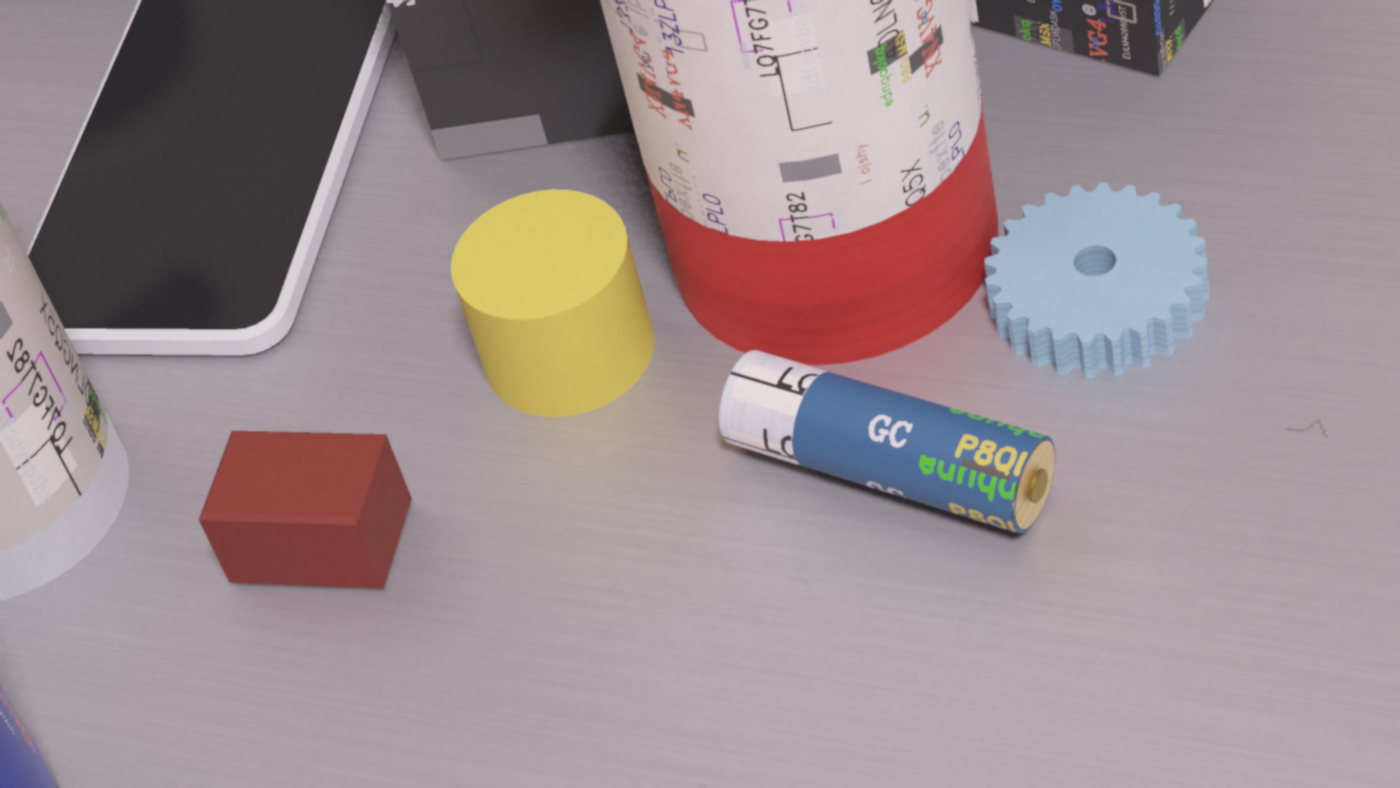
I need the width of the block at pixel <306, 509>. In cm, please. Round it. 4
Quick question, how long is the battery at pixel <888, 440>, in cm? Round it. 7
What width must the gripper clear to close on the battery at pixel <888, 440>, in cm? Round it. 2
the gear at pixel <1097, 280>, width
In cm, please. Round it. 5
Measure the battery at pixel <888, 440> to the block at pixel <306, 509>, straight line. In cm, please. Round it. 12
